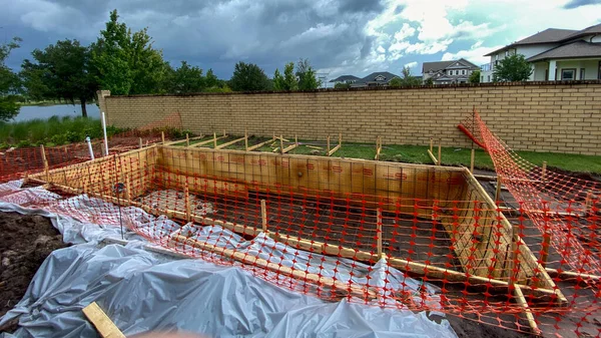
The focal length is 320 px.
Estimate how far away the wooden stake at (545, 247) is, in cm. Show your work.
Opposite edges: (548, 232), (543, 266)
Actual size ~ 32.8 cm
Apparent size = sqrt((548 - 543)**2 + (266 - 232)**2) = 34 px
Distance from the camera = focal length * actual size / apparent size = 320 * 32.8 / 34 = 308.7 cm
